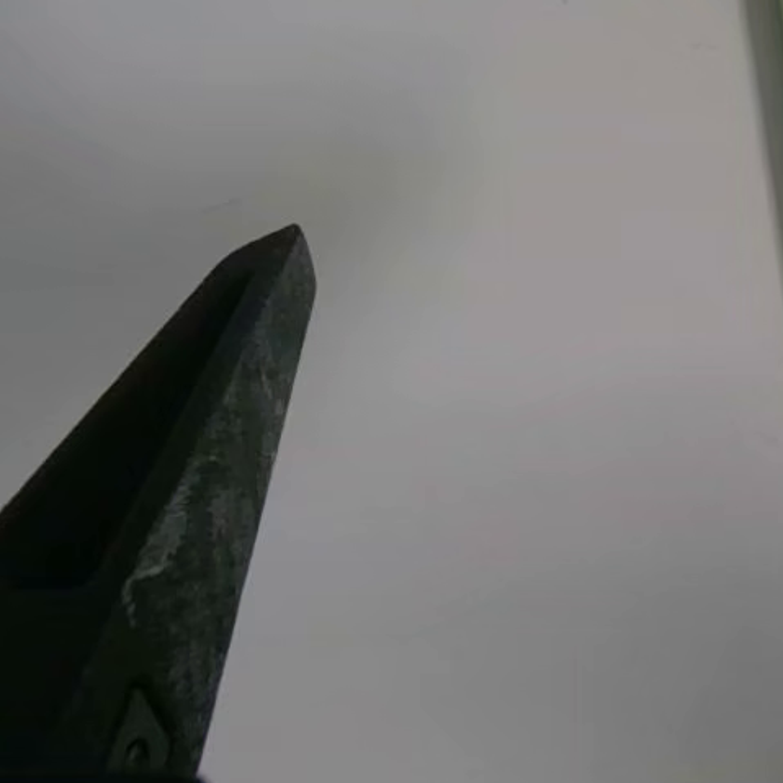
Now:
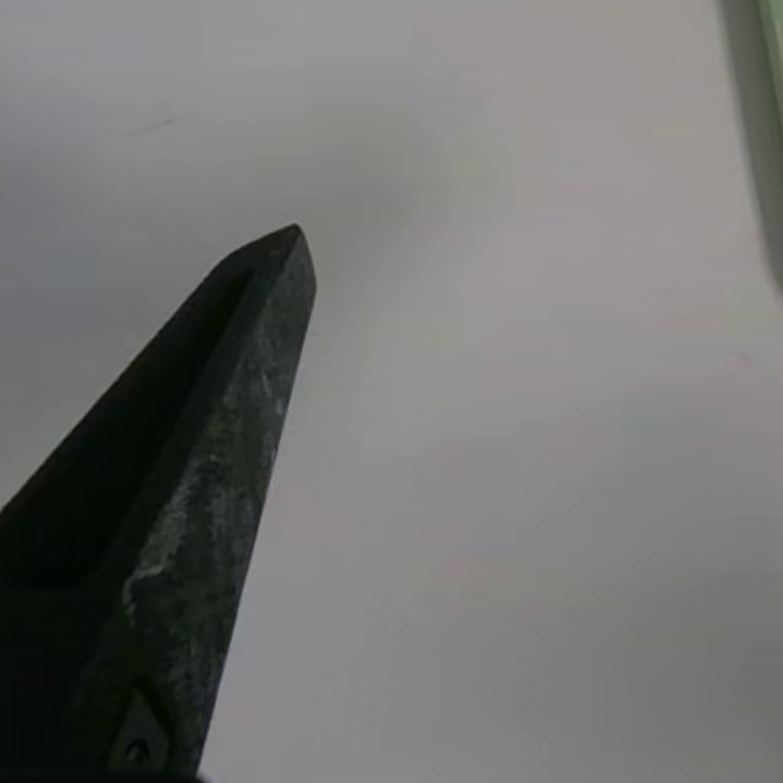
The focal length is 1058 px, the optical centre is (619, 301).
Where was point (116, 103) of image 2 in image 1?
[178, 178]
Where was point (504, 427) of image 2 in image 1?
[533, 498]
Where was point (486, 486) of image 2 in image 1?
[514, 554]
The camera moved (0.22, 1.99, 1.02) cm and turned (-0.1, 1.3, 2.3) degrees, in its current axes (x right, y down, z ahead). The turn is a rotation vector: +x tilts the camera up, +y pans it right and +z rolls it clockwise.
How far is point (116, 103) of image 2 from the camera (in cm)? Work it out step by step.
In image 1: (178, 178)
Lens distortion: small
Without the rotation = (178, 178) rotated by (0.1, -1.3, -2.3) degrees = (145, 193)
Disparity in y = 193 − 103 = 90 px
Pixels from centre = 193 − 301 = -108 px
Depth = (focal length × move down − pixels from centre × move ahead) / disparity = (1058 × 1.99 − (-108) × 1.02) / 90 = (2105.42 − (-110.16)) / 90 = 2215.58 / 90 = 24.6 cm
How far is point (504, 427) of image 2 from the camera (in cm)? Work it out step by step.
In image 1: (533, 498)
Lens distortion: small
Without the rotation = (533, 498) rotated by (0.1, -1.3, -2.3) degrees = (517, 500)
Disparity in y = 500 − 427 = 73 px
Pixels from centre = 500 − 301 = 199 px
Depth = (focal length × move down − pixels from centre × move ahead) / disparity = (1058 × 1.99 − 199 × 1.02) / 73 = (2105.42 − 202.98) / 73 = 1902.44 / 73 = 26.1 cm
